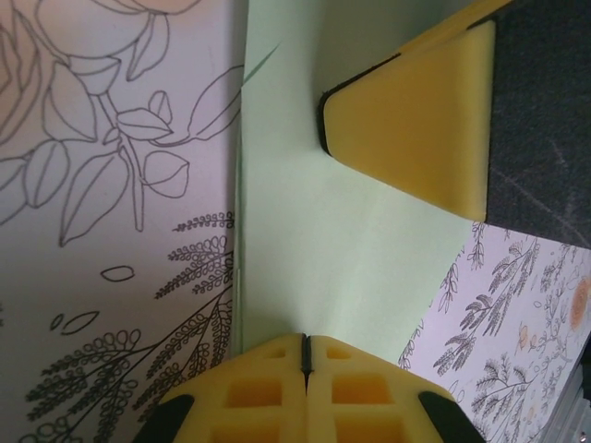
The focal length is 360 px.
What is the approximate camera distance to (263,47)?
0.08m

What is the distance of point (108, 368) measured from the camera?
6.7cm

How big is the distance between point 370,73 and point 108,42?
0.162ft

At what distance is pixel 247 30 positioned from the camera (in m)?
0.08

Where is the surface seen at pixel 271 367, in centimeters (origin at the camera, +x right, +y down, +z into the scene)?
(-0.6, 3.0, 7.3)

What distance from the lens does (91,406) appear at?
66 millimetres

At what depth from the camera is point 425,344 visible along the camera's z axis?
0.14 metres

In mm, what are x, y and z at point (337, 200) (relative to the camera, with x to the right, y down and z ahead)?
(10, -6, 97)

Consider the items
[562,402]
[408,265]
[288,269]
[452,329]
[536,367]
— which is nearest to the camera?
[288,269]

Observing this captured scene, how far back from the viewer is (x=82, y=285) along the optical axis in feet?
0.21

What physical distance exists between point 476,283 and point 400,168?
0.354ft

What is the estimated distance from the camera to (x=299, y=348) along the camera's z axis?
0.08 m

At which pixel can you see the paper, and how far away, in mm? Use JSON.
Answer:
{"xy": [323, 232], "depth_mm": 95}

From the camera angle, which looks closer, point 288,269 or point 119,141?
point 119,141

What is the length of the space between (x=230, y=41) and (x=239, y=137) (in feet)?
0.06

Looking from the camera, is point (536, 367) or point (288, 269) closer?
point (288, 269)

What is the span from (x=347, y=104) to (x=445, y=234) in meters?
0.08

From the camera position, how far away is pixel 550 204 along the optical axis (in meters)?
0.06
